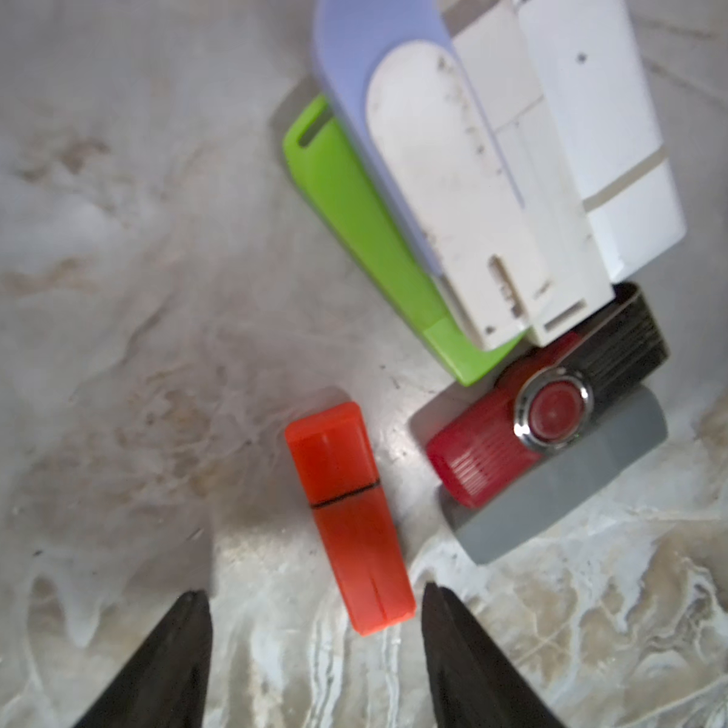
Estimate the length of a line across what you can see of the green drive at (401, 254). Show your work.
True size ≈ 5.5 cm
Opposite edges: (294, 122), (493, 366)
Size in pixels = √((493 − 294)² + (366 − 122)²) = 315 px
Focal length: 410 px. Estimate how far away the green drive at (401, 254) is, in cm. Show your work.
Distance = focal length × true size / size in pixels = 410 × 5.5 / 315 = 7.2 cm
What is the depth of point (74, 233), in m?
0.071
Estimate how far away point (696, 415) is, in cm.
10.1
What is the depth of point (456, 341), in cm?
7.9
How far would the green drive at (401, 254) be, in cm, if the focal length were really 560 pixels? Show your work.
Distance = focal length × true size / size in pixels = 560 × 5.5 / 315 = 9.8 cm
